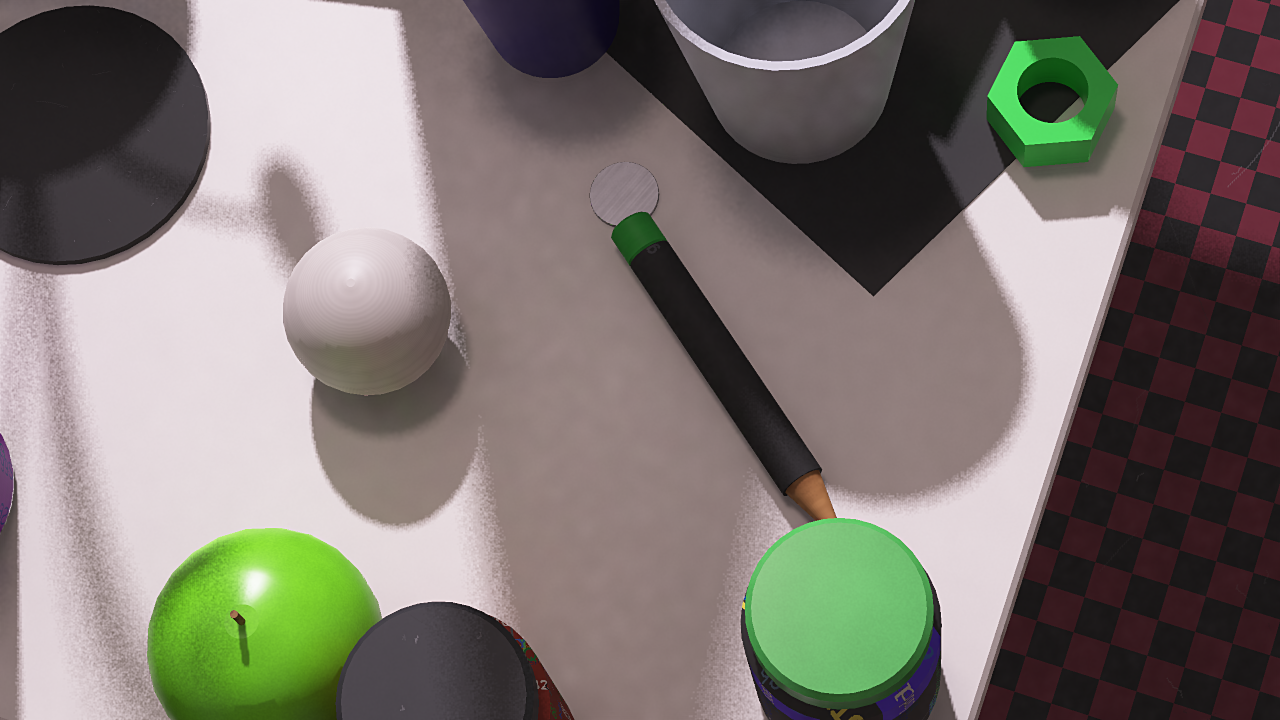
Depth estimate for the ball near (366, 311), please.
92.1 centimeters.

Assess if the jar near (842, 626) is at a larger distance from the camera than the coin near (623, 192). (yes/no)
No.

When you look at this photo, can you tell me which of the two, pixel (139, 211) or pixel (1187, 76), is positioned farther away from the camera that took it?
Pixel (1187, 76).

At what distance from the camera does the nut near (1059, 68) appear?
96.9 centimeters.

